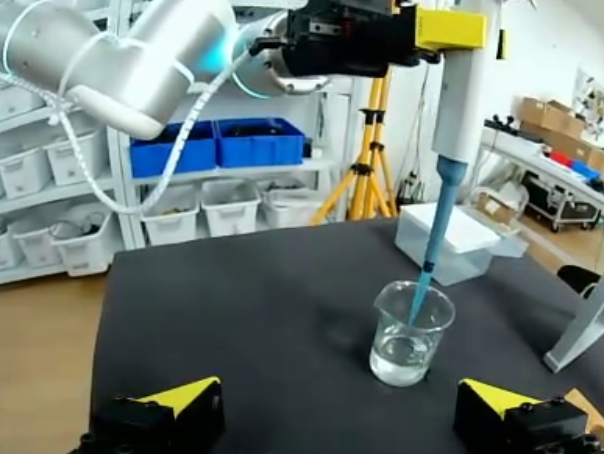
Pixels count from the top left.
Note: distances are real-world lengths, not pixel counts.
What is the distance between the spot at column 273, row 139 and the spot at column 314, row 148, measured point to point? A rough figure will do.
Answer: 0.4 m
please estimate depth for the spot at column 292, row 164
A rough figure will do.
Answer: 1.6 m
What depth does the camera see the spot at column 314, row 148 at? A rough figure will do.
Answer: 1.8 m
